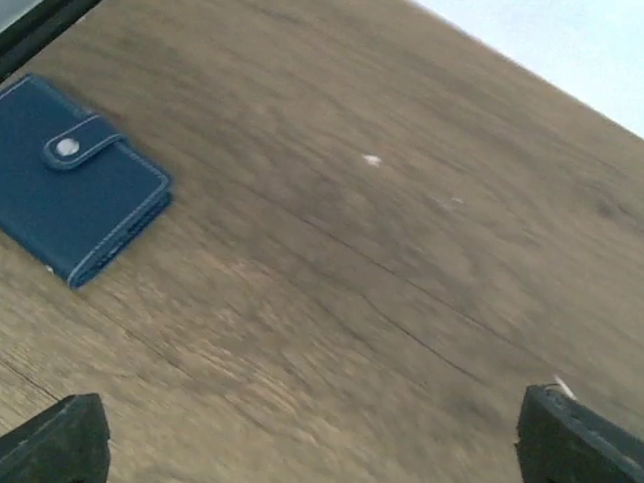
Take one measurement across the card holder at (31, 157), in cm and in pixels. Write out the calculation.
Real size ≈ 7.9 cm
Edges: (2, 230), (97, 115)
Apparent size = √((97 - 2)² + (230 - 115)²) = 149 px
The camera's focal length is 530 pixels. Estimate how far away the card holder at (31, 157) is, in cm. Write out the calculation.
Distance = focal length × real size / apparent size = 530 × 7.9 / 149 = 28.1 cm
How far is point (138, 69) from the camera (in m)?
0.340
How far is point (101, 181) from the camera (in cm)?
27.7
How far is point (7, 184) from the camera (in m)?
0.264
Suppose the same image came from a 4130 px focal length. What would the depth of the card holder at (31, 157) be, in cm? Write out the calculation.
Distance = focal length × real size / apparent size = 4130 × 7.9 / 149 = 219.0 cm
